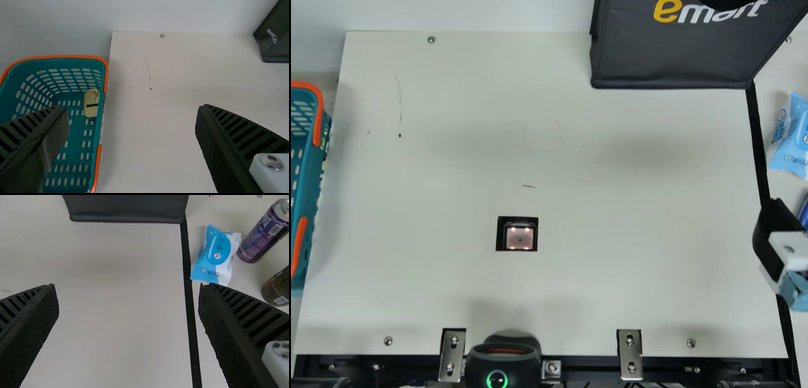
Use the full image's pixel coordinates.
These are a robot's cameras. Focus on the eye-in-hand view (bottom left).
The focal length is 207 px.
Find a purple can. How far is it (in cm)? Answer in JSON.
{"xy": [265, 233], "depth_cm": 41.5}
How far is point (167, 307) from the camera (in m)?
0.452
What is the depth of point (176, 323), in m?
0.437
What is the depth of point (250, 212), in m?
0.574
